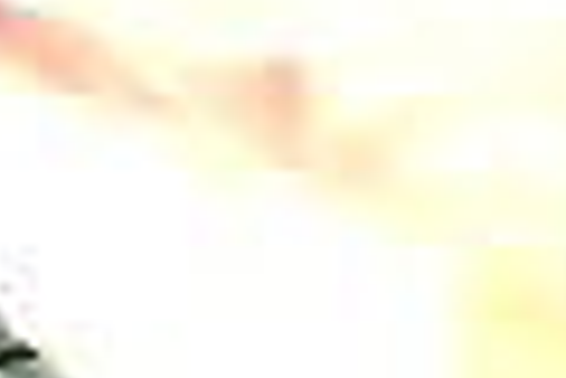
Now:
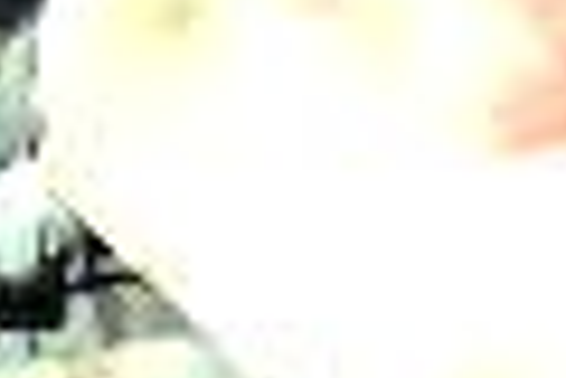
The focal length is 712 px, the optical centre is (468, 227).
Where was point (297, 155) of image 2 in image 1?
[272, 327]
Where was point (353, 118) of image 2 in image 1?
[354, 311]
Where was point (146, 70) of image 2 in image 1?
[47, 152]
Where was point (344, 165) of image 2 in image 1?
[340, 358]
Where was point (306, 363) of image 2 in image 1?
out of view
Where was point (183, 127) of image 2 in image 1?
[106, 239]
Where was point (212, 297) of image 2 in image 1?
out of view
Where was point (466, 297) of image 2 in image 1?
out of view
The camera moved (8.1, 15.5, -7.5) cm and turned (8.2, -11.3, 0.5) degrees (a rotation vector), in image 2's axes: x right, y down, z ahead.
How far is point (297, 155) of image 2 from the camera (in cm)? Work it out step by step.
Same point in image 1: (272, 327)
Lens distortion: small
Corrected for the turn = (272, 327) rotated by (-8.2, 11.3, -0.5) degrees = (415, 430)
Shift in y = 430 - 155 = 275 px
Pixels from centre = 430 - 227 = 203 px
Depth = (focal length * move down - pixels from centre * move ahead) / shift = (712 * 15.5 - 203 * (-7.5)) / 275 = (11036 - (-1522.5)) / 275 = 12558.5 / 275 = 45.7 cm
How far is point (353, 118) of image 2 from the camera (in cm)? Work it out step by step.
Same point in image 1: (354, 311)
Lens distortion: small
Corrected for the turn = (354, 311) rotated by (-8.2, 11.3, -0.5) degrees = (496, 416)
Shift in y = 416 - 118 = 298 px
Pixels from centre = 416 - 227 = 189 px
Depth = (focal length * move down - pixels from centre * move ahead) / shift = (712 * 15.5 - 189 * (-7.5)) / 298 = (11036 - (-1417.5)) / 298 = 12453.5 / 298 = 41.8 cm
